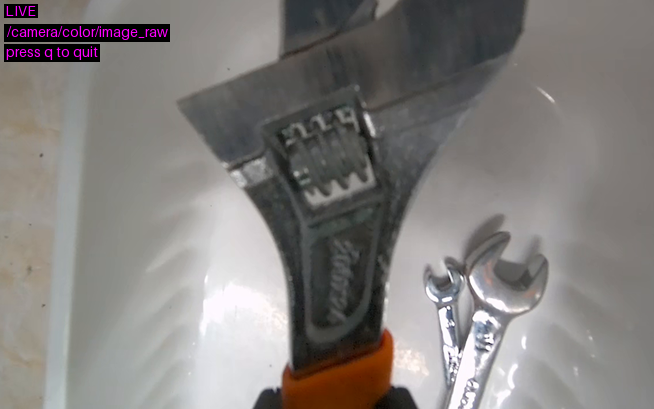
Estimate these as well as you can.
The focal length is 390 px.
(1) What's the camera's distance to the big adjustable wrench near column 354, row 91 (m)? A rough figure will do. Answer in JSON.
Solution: {"answer_m": 0.06}
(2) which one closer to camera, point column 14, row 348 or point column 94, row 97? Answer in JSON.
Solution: {"answer": "point column 94, row 97"}
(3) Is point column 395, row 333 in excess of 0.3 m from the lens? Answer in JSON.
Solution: {"answer": false}
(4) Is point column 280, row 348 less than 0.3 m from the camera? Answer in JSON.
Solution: {"answer": true}
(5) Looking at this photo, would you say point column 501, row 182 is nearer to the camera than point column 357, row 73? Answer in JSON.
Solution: {"answer": false}
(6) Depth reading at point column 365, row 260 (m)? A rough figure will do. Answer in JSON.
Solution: {"answer_m": 0.07}
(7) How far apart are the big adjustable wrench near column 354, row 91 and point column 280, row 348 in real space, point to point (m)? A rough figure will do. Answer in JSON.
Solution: {"answer_m": 0.12}
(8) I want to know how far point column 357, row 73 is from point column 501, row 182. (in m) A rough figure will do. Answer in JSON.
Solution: {"answer_m": 0.10}
